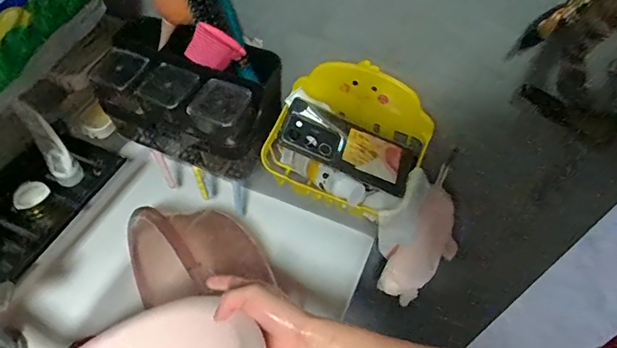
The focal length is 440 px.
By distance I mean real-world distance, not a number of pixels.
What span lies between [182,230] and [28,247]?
20.8cm

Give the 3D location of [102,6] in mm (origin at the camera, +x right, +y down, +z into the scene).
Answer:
(-222, -179, 470)

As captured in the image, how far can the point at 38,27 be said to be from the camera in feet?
1.295

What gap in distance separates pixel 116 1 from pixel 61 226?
13.11 inches

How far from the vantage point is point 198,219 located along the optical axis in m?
0.685

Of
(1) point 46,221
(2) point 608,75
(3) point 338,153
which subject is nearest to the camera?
(2) point 608,75

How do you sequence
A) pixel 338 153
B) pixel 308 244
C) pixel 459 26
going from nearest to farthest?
1. pixel 459 26
2. pixel 338 153
3. pixel 308 244

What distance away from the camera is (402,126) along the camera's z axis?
0.554 meters

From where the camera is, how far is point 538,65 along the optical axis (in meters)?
0.414

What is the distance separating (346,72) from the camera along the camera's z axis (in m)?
0.526

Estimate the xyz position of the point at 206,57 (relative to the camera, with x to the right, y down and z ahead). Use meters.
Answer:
(-0.119, -0.136, 0.510)

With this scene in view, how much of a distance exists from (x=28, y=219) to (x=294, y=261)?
0.404 metres

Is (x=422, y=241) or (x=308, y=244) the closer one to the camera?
(x=422, y=241)

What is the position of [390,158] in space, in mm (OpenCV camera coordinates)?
(102, -19, 541)

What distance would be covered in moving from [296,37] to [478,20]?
0.699 feet

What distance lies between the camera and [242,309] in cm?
42.5

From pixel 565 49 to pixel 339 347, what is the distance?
339 millimetres

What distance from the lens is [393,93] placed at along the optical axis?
1.705 ft

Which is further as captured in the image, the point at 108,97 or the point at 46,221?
the point at 46,221

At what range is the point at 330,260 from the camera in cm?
75.5

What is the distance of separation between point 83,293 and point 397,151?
596 millimetres

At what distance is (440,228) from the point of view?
0.670m

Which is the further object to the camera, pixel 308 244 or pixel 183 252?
pixel 308 244
